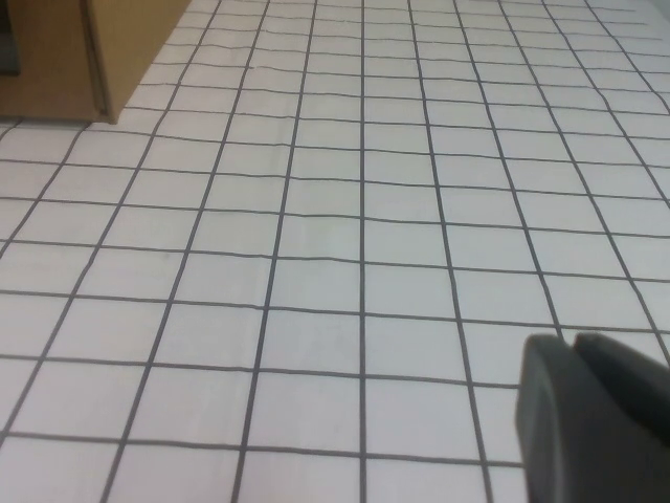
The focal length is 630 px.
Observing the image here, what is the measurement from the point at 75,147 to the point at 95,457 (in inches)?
9.36

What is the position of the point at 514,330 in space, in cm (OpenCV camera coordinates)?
(9.0, 3.5, 30.4)

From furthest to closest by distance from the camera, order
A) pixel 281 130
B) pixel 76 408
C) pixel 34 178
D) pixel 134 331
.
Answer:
pixel 281 130, pixel 34 178, pixel 134 331, pixel 76 408

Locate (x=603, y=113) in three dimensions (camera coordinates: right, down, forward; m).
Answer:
(0.207, -0.108, 0.477)

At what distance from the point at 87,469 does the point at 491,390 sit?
0.549 ft

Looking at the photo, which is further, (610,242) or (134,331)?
(610,242)

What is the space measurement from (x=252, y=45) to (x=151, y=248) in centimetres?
27.7

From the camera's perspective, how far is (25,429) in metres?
0.255

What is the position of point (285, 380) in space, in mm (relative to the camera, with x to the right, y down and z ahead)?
(-18, 54, 276)

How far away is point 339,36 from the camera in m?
0.573

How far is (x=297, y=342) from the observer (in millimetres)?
293

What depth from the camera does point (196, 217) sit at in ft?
1.190

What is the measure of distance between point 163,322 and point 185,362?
0.028m

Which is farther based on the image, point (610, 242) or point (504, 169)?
point (504, 169)

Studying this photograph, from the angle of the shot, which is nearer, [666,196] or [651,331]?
[651,331]

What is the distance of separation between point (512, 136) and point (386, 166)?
0.328 ft

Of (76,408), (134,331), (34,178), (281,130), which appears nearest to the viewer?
(76,408)

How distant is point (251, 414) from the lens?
26.3cm

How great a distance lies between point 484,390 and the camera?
0.906 feet

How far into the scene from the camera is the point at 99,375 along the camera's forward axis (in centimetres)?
27.6

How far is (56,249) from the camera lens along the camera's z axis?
33.8cm

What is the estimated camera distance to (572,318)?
0.312 metres

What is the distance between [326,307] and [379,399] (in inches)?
2.33
